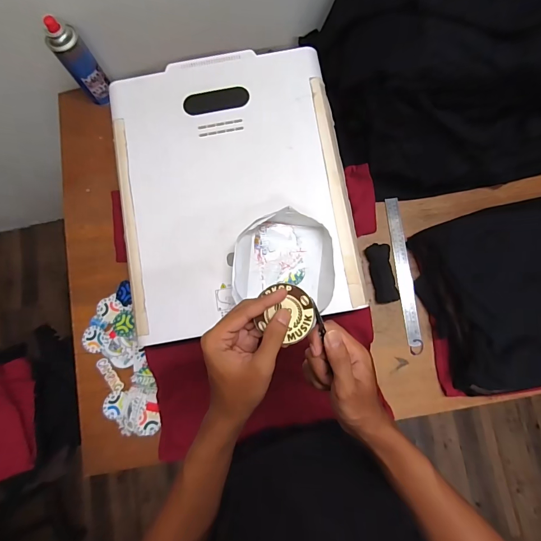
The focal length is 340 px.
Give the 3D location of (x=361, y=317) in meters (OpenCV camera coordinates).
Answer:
(0.178, 0.093, 0.654)

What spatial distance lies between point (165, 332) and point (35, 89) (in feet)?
5.05

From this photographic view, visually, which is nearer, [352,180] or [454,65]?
[454,65]

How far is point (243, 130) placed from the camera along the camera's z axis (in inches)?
24.70

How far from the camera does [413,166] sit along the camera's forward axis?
68.2cm

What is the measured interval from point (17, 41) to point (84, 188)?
1.07 meters

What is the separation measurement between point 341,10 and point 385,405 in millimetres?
779

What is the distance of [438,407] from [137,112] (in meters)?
0.83

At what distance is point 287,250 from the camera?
1.904 ft

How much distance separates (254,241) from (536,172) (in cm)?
66.0

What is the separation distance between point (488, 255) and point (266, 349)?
20.73 inches

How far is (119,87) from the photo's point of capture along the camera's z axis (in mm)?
662

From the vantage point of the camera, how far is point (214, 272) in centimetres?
58.3

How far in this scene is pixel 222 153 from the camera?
2.048ft

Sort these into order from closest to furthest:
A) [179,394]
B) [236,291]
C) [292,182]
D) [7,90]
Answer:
[236,291] → [292,182] → [179,394] → [7,90]

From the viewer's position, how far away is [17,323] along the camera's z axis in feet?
5.21

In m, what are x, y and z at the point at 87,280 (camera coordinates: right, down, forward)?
(-0.424, 0.023, 0.784)

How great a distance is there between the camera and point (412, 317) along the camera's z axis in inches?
28.14

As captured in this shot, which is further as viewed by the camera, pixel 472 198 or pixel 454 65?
pixel 472 198

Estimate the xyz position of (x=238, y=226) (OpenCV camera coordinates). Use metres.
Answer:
(-0.055, -0.077, 0.590)

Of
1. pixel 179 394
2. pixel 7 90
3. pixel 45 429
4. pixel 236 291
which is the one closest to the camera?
pixel 236 291

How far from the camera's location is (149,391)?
0.71 metres

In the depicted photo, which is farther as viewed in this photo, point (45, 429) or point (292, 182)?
point (45, 429)
